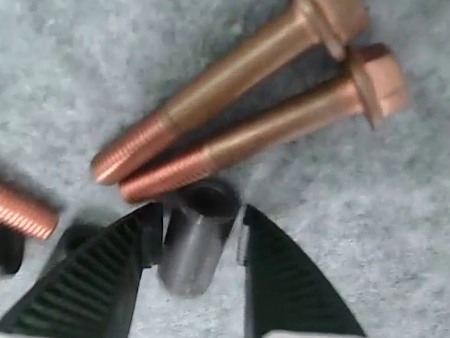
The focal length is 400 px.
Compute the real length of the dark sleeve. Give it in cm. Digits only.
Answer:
3.7
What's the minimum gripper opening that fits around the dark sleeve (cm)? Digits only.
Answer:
1.7
